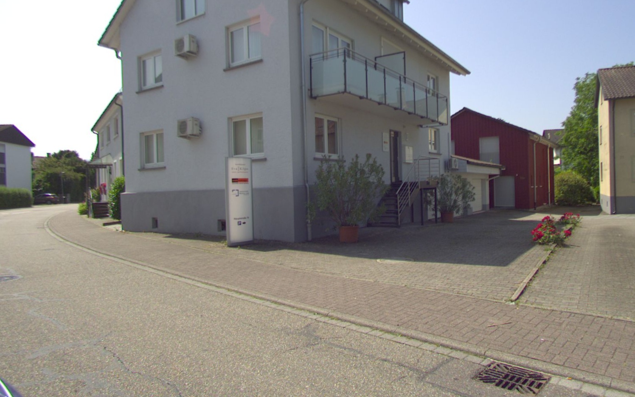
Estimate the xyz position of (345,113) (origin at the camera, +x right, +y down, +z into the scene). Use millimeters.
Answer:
(918, -2705, 13767)

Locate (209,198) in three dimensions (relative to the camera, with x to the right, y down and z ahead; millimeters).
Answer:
(-3358, -1, 13480)

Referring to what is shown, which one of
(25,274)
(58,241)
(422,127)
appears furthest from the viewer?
(422,127)

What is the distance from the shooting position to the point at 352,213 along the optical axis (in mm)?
12349

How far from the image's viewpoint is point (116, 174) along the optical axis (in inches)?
962

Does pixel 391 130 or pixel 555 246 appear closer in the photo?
pixel 555 246

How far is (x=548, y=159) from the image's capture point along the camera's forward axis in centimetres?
3363

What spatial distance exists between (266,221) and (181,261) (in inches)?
109

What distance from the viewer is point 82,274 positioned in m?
9.06

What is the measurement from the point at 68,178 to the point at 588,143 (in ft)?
249

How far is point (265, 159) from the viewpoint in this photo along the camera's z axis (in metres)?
12.1

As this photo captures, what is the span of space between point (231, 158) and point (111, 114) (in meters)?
14.5

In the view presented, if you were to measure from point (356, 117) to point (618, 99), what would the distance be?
19.7 meters

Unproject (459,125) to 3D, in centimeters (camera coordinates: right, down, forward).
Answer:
(1066, -533, 3084)

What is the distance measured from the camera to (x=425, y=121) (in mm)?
16813

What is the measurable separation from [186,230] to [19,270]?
16.6 feet

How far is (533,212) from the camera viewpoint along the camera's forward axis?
29.0m

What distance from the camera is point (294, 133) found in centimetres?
1163

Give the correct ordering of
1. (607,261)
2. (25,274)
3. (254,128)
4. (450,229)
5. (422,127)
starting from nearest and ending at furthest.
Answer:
(607,261)
(25,274)
(254,128)
(450,229)
(422,127)

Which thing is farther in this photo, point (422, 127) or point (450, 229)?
point (422, 127)

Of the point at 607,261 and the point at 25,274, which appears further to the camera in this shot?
the point at 25,274

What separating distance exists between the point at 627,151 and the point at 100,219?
3164 centimetres

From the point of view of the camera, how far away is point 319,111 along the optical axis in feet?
41.3
